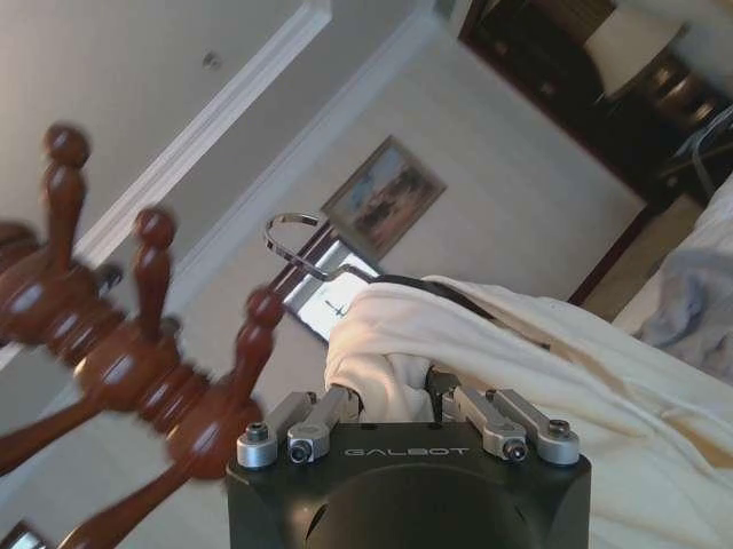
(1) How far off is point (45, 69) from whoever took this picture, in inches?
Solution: Looks like 58.3 in.
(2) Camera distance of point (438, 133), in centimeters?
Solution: Approximately 349.5 cm.
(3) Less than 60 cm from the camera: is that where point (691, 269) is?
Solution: No
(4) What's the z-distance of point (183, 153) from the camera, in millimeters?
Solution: About 2376 mm.
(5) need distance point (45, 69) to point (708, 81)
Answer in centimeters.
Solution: Approximately 290.4 cm.
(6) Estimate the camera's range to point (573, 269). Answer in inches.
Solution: Looks like 136.9 in.
